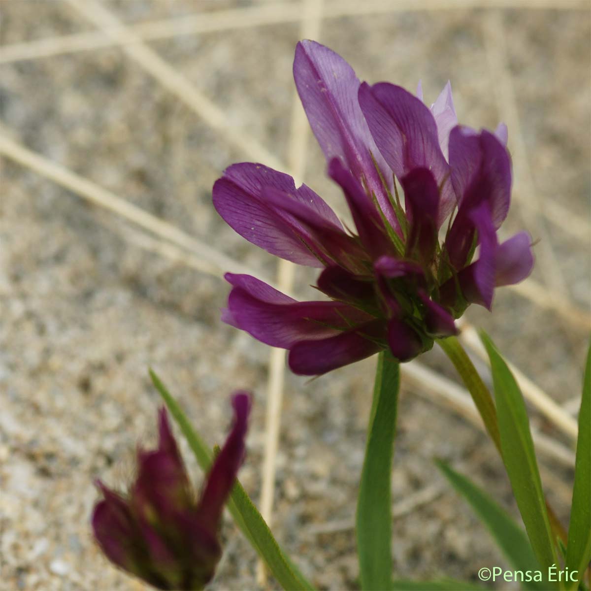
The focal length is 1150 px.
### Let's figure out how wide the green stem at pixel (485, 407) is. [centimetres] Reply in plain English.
Roughly 0.2 centimetres.

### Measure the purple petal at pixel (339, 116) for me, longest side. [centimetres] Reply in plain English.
2.1 centimetres, roughly.

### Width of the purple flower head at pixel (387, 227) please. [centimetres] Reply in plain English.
Approximately 3.1 centimetres.

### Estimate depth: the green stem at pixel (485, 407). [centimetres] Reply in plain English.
The green stem at pixel (485, 407) sits about 11.7 centimetres away.

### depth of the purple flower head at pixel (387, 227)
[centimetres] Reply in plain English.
11.1 centimetres, roughly.

